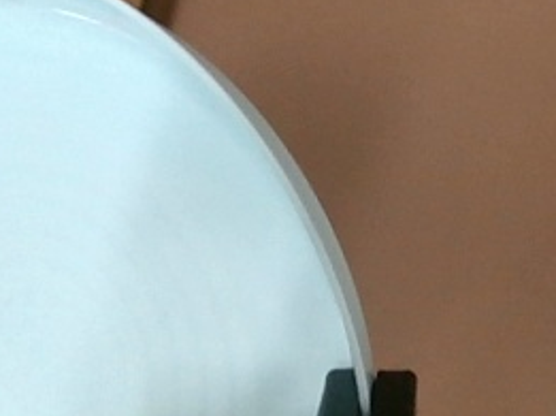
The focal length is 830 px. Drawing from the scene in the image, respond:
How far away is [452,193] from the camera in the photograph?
22.03 inches

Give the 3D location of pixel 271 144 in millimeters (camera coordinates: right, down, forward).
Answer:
(-1, -13, 169)

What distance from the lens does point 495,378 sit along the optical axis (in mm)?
615

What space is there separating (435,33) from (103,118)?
0.366 m

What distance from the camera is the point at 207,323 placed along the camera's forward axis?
0.193 m

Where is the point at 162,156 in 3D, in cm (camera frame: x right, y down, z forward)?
(-2.4, -1.1, 18.5)

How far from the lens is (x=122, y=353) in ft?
0.677

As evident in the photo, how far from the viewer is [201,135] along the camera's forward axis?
0.179 m

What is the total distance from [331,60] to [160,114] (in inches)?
14.42

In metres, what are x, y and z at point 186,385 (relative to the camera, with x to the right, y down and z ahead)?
(-0.020, 0.040, 0.200)

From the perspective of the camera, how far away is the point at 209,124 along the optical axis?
17.7 cm

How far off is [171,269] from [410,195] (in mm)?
389

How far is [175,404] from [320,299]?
0.048 m

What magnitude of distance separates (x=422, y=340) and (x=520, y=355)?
7.4cm

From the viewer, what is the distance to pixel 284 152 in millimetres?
170

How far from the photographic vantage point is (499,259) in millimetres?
574

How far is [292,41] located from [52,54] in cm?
35.9

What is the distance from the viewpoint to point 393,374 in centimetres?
15.9
